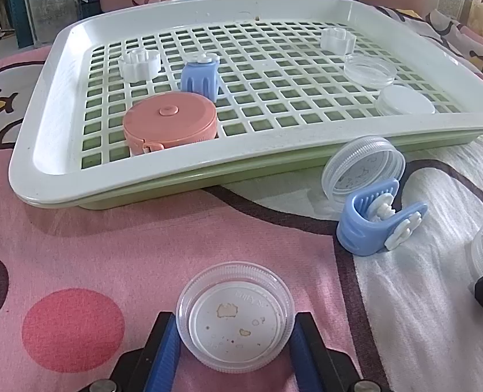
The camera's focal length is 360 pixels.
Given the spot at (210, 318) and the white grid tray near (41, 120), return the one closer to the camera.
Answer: The spot at (210, 318)
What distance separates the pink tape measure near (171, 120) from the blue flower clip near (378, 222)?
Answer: Approximately 0.110 metres
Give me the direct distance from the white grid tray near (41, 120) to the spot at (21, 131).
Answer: Approximately 0.012 metres
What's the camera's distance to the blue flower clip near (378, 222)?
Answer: Approximately 0.140 metres
